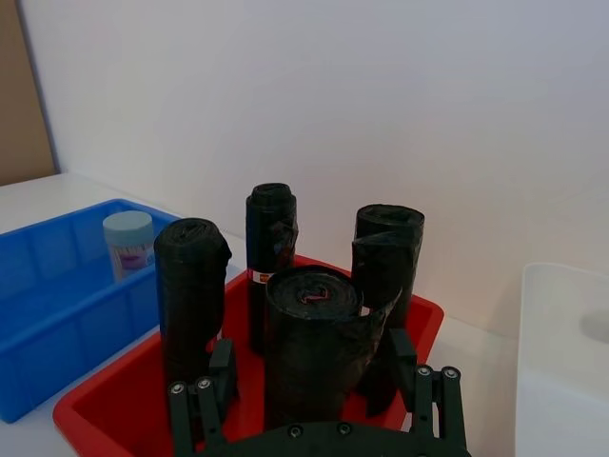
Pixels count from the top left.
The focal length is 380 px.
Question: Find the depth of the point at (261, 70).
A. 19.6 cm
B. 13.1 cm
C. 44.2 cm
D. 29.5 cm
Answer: C

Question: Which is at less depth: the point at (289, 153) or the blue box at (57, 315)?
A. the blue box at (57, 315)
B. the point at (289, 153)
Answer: A

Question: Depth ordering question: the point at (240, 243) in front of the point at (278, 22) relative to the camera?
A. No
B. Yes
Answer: A

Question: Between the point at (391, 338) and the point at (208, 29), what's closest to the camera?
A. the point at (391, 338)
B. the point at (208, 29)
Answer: A

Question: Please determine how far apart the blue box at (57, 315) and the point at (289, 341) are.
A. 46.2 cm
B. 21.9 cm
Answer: B

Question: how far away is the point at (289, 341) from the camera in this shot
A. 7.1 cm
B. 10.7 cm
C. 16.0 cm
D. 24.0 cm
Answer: C

